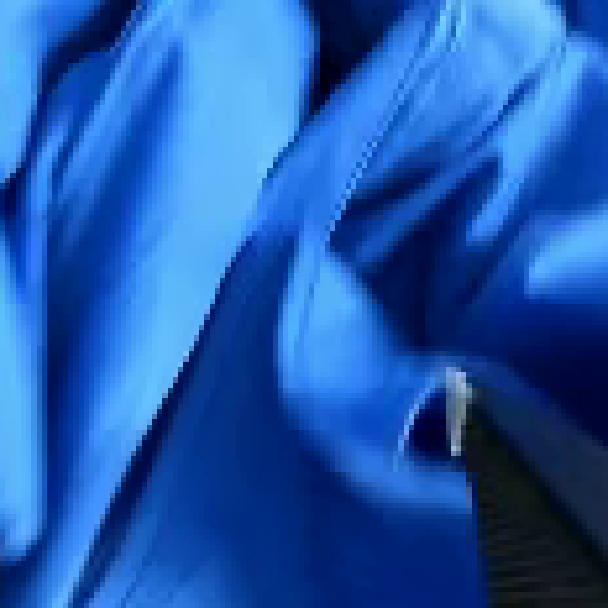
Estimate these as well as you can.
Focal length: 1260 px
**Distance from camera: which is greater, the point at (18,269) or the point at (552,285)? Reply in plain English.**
It's the point at (552,285).

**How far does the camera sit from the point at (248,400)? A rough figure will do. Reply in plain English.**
Close to 0.29 m.

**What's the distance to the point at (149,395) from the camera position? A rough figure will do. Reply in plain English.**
0.25 m or so.

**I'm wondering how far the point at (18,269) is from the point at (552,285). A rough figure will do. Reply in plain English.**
About 0.16 m.

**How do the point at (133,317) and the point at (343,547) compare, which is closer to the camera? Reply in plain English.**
The nearer one is the point at (133,317).

